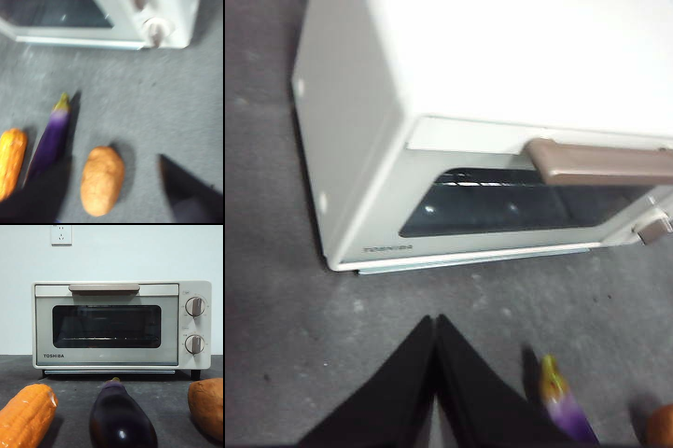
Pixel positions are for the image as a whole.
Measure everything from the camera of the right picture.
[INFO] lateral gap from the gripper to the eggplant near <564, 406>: right by 10.6 centimetres
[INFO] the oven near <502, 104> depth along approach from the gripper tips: 12.5 centimetres
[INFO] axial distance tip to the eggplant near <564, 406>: 17.6 centimetres
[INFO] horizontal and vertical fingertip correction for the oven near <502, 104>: right by 3.4 centimetres, up by 5.2 centimetres
